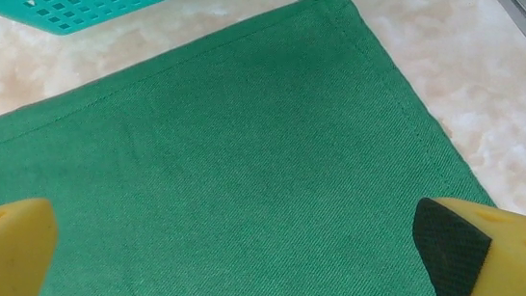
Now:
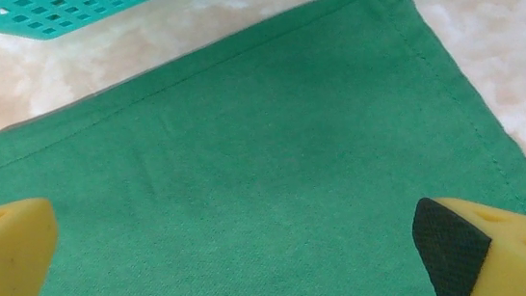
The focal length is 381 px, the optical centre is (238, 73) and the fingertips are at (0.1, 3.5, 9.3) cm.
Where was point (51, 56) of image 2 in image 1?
[64, 49]
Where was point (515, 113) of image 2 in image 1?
[441, 103]
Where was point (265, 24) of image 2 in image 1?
[239, 25]
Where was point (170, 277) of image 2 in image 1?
[147, 227]
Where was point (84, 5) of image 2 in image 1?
[94, 5]
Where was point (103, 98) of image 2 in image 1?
[102, 83]
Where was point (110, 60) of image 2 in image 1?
[112, 53]
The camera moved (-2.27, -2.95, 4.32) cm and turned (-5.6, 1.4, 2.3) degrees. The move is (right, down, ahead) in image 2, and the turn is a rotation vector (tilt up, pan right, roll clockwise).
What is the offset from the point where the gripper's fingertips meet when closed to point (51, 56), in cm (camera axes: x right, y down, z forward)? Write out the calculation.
Same point in image 1: (64, 49)
Lens distortion: small
With the camera's turn undone = (64, 49) rotated by (5.6, -1.4, -2.3) degrees = (49, 18)
Shift in y = 18 - 56 = -38 px
Pixels from centre = 18 - 73 = -55 px
Depth = (focal length · move down - pixels from centre · move ahead) / shift = (381 · (-2.95) - (-55) · 4.32) / (-38) = (-1123.95 - (-237.6)) / (-38) = -886.35 / (-38) = 23.3 cm
Right of the camera = (x - centre x) · depth / focal length = (51 - 238) · 23.3 / 381 = -11.4 cm
Down from the camera = (y - centre y) · depth / focal length = (56 - 73) · 23.3 / 381 = -1.0 cm
From the fingertips = (right, down, depth) - fingertips = (-11.4, -1.0, 23.3) - (0.1, 3.5, 9.3) = (-11.5, -4.5, 14.0) cm
Would closing now pinch that exact spot? no
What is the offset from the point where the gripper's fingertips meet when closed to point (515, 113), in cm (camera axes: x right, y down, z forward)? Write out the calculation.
Same point in image 1: (441, 103)
Lens distortion: small
With the camera's turn undone = (441, 103) rotated by (5.6, -1.4, -2.3) degrees = (429, 58)
Shift in x = 429 - 515 = -86 px
Pixels from centre = 429 - 238 = 191 px
Depth = (focal length · move right - pixels from centre · move ahead) / shift = (381 · (-2.27) - 191 · 4.32) / (-86) = (-864.87 - 825.12) / (-86) = -1689.99 / (-86) = 19.7 cm
Right of the camera ≈ 14.6 cm
Down from the camera ≈ 2.1 cm
From the fingertips = (right, down, depth) - fingertips = (14.6, 2.1, 19.7) - (0.1, 3.5, 9.3) = (14.5, -1.4, 10.4) cm
Would closing now pinch that exact spot? no
